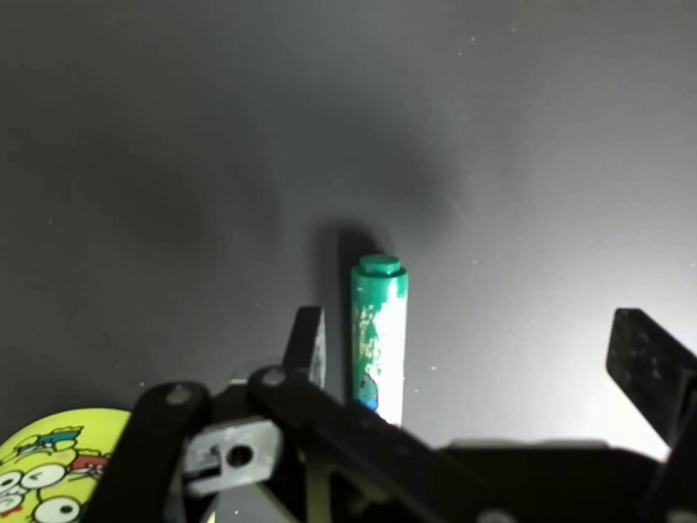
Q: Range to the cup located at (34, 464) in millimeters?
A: approximately 161 mm
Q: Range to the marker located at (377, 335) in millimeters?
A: approximately 179 mm
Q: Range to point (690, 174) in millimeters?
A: approximately 197 mm
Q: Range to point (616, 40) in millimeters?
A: approximately 181 mm
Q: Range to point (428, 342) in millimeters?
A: approximately 203 mm
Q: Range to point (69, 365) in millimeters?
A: approximately 191 mm
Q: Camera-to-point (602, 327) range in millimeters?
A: approximately 210 mm
